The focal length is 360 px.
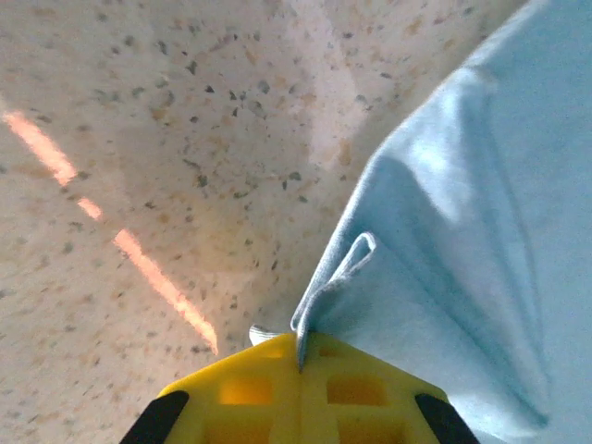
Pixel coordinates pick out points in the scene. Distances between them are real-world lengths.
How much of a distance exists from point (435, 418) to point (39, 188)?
0.097m

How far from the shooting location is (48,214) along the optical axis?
0.293 ft

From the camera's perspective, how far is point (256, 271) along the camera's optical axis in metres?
0.108

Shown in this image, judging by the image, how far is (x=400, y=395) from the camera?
6.2 centimetres

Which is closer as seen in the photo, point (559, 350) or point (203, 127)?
point (203, 127)

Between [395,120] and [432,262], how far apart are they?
44 mm

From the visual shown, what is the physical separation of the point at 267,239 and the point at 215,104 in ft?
0.129

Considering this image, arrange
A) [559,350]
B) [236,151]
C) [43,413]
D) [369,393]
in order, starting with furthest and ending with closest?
[559,350]
[43,413]
[236,151]
[369,393]

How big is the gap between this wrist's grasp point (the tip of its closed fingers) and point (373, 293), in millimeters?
26

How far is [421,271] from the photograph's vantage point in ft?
0.359

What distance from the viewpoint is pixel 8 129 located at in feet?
0.262

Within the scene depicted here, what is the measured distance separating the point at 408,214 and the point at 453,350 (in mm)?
51

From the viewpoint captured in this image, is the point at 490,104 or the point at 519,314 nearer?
the point at 490,104

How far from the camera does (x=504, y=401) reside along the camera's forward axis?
13.7 centimetres

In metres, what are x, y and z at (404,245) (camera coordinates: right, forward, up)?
(0.032, 0.106, -0.007)

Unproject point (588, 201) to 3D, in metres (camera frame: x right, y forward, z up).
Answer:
(0.095, 0.115, 0.007)

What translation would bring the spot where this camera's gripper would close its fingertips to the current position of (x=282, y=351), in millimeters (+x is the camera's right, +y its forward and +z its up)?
(-4, -13, 6)

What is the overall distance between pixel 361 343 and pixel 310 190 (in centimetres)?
4.6

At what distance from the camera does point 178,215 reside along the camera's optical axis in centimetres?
9.6

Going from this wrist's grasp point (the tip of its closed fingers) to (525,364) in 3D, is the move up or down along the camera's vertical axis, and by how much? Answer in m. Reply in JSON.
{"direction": "down", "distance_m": 0.019}

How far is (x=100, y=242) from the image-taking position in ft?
0.312

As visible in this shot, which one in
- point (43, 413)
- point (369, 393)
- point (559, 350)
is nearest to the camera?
point (369, 393)

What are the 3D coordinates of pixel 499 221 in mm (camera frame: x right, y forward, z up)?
(61, 107, 0)

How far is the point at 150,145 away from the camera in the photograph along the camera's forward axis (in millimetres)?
87

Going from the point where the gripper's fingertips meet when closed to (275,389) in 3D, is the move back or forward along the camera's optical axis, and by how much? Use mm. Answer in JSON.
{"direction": "back", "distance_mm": 28}

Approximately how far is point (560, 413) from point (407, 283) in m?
0.116

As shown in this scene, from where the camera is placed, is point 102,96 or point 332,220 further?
point 332,220
